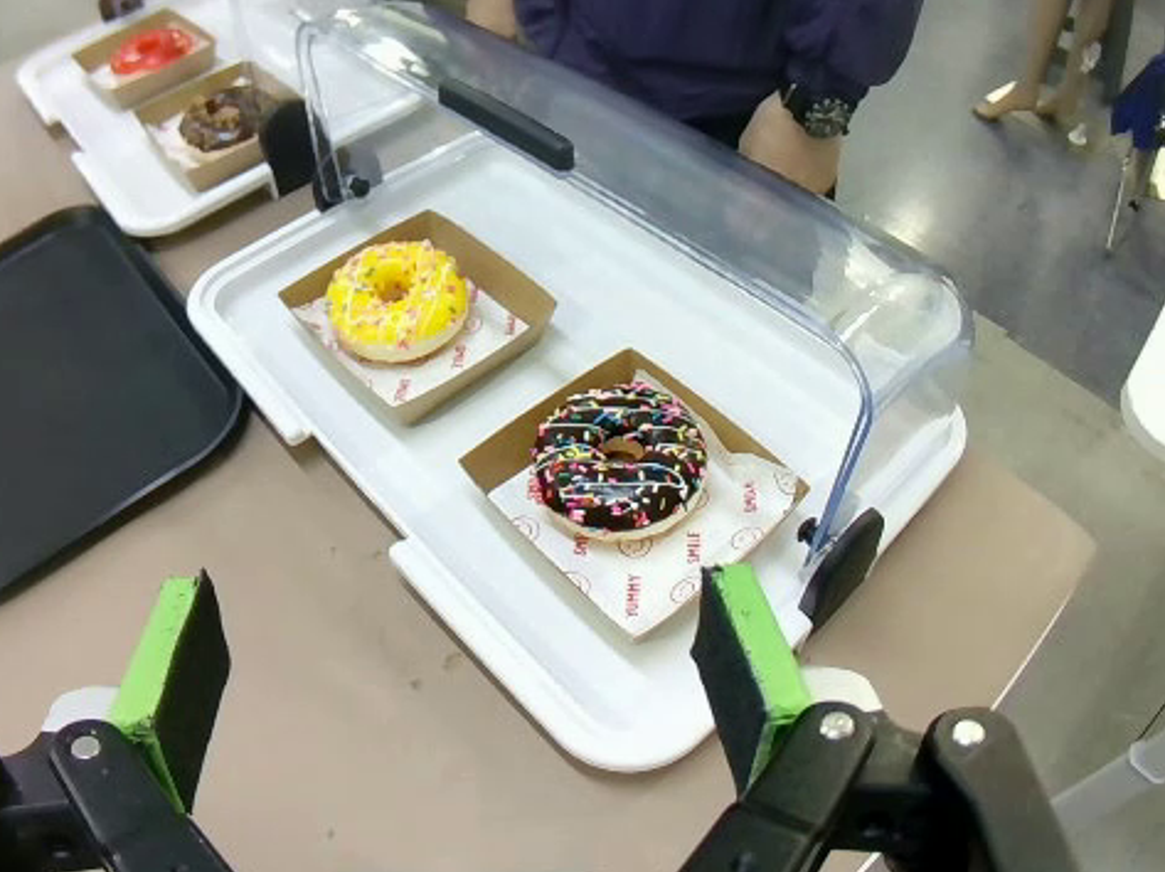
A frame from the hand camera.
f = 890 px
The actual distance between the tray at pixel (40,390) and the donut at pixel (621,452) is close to 16.3 inches.
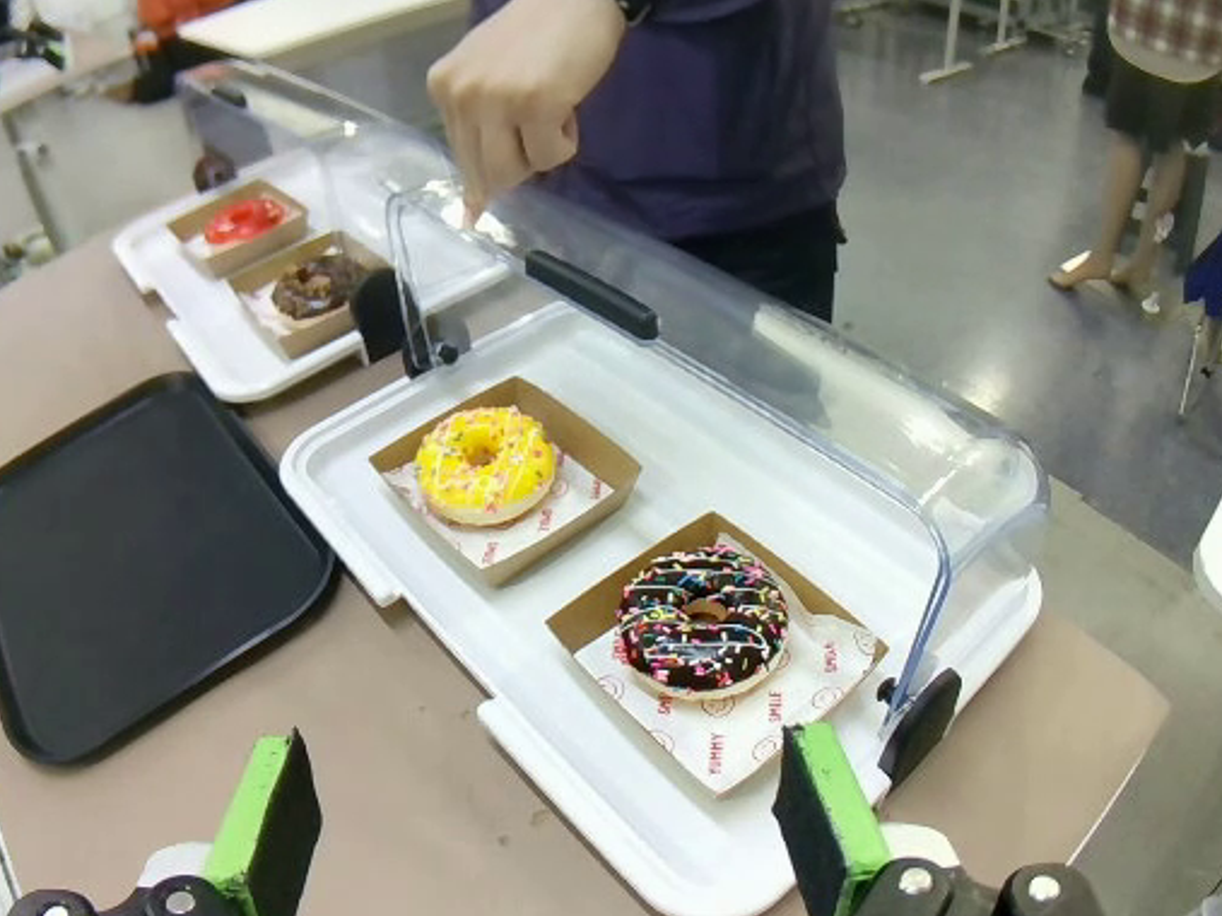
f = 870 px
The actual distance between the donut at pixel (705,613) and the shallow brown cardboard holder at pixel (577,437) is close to 7.3 inches.
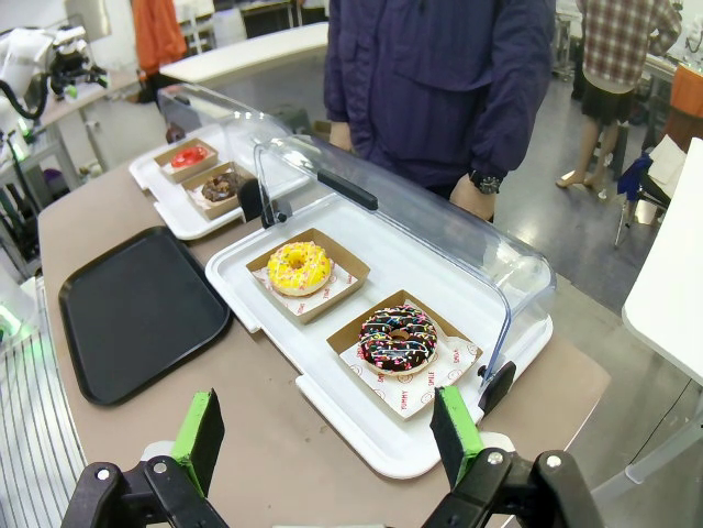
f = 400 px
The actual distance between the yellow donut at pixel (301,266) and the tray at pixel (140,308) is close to 10.9 inches.
